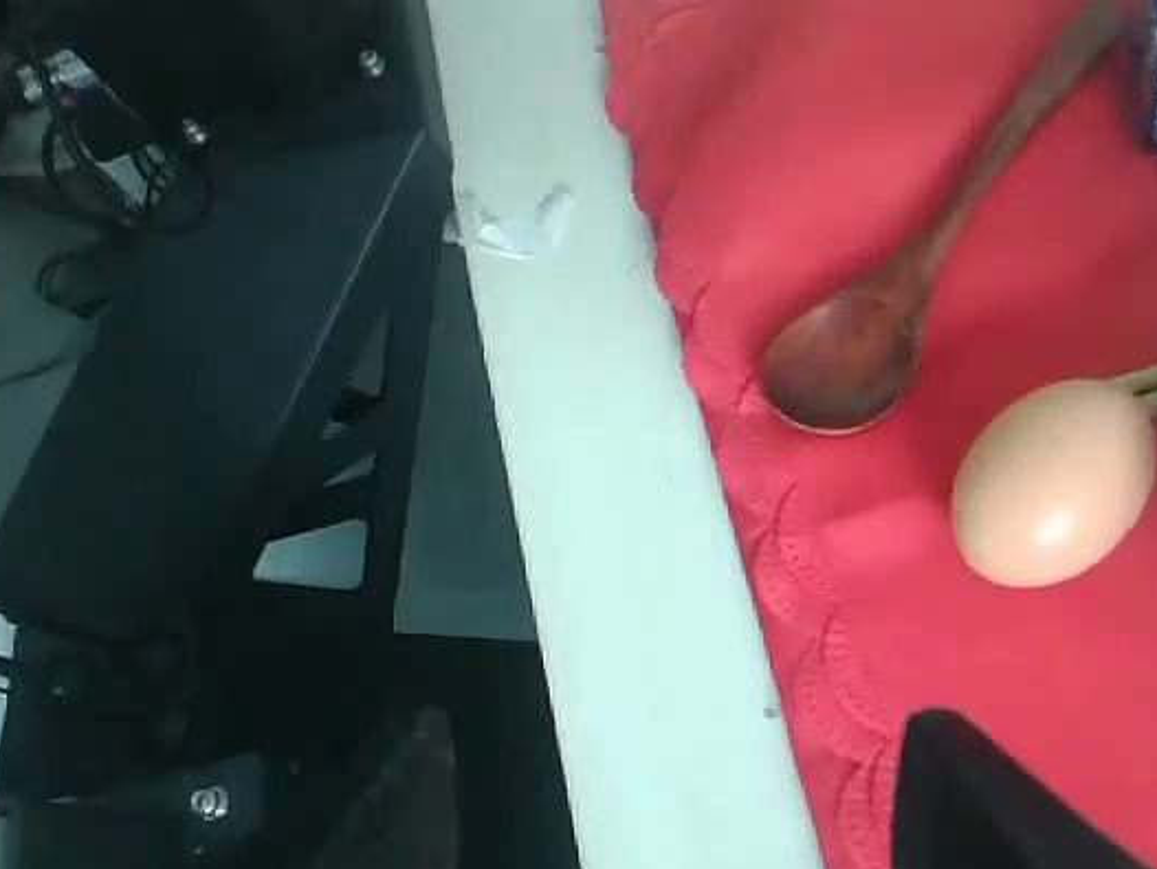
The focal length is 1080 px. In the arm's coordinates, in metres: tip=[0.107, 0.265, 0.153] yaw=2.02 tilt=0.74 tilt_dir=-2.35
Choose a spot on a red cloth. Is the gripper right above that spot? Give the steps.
Red cloth: at (799, 130)
Where the gripper would land: (854, 830)
Offset right in the picture: about -0.010 m
Offset up in the picture: about 0.217 m
Picture right, in the arm's axes = (cos(yaw), sin(yaw)) = (cos(2.02), sin(2.02)) = (-0.434, 0.901)
Picture up, in the arm's axes = (-sin(yaw), cos(yaw)) = (-0.901, -0.434)
Move = offset right * picture right + offset up * picture up = -0.010 * (-0.434, 0.901) + 0.217 * (-0.901, -0.434) = (-0.191, -0.103) m
New position = tip + move = (0.107, 0.265) + (-0.191, -0.103) = (-0.084, 0.162) m
Length of the move = sqrt((-0.191)^2 + (-0.103)^2) = 0.217 m
Lined up (within 0.02 m)? 0.217 >= 0.02, so no
